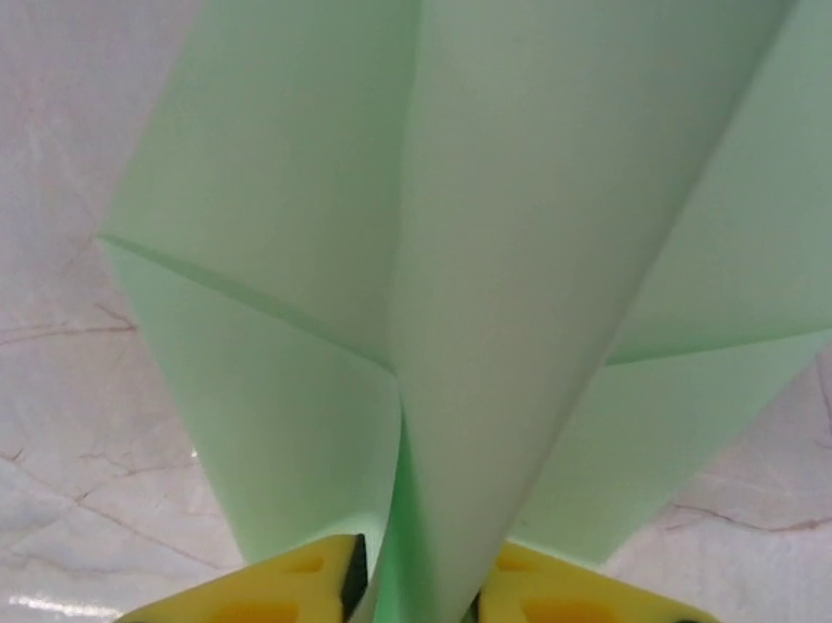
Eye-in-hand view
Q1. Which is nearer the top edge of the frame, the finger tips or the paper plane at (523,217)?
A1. The paper plane at (523,217)

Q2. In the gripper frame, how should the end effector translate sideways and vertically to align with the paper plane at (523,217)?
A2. Right 1.8 centimetres, up 5.1 centimetres

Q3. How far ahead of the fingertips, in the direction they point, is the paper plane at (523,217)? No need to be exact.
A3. 1 inch

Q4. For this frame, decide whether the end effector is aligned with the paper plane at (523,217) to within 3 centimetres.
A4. No

